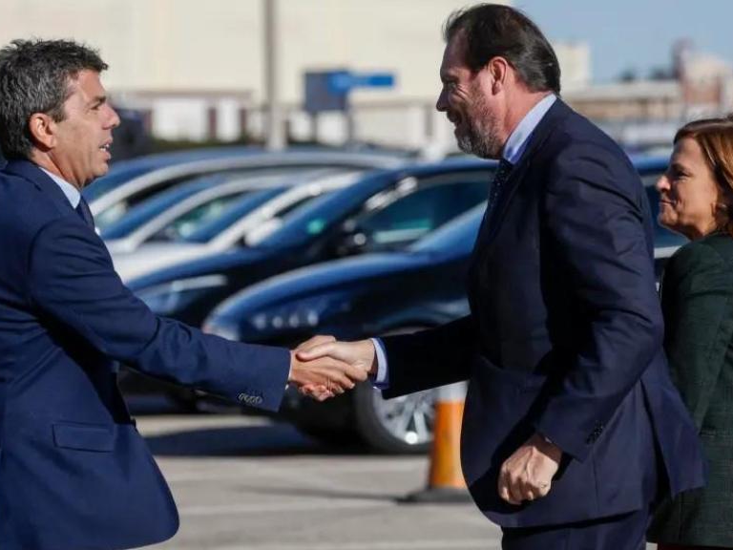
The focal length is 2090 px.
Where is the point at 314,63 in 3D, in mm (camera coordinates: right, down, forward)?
(-1687, -6855, 67631)

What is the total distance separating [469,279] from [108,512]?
3.07 ft

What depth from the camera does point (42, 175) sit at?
4639mm

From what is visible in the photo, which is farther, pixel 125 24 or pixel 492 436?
pixel 125 24

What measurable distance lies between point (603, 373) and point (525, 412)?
236mm

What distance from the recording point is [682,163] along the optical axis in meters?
5.19

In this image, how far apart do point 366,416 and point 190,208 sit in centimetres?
487

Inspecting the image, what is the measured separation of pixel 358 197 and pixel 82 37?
4929cm

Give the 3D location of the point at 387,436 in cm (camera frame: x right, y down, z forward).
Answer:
(12, 87, 1127)

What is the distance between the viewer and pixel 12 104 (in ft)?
15.3

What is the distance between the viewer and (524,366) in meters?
4.43

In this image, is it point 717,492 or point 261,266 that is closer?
point 717,492

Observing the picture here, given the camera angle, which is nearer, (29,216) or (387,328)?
(29,216)

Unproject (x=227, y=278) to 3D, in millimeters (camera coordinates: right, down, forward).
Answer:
(-874, 21, 13128)

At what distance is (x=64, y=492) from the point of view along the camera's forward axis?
4502 millimetres

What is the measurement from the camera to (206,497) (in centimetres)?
999

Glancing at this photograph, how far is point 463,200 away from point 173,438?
2359 mm

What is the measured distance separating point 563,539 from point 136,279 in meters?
9.12

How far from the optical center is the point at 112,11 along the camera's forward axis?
61.9 metres

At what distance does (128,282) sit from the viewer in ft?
44.2

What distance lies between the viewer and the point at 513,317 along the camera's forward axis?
174 inches

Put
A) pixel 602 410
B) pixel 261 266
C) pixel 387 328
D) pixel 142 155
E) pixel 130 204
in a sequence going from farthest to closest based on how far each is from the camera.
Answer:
pixel 142 155 → pixel 130 204 → pixel 261 266 → pixel 387 328 → pixel 602 410

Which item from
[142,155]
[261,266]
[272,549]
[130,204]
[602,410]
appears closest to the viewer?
[602,410]
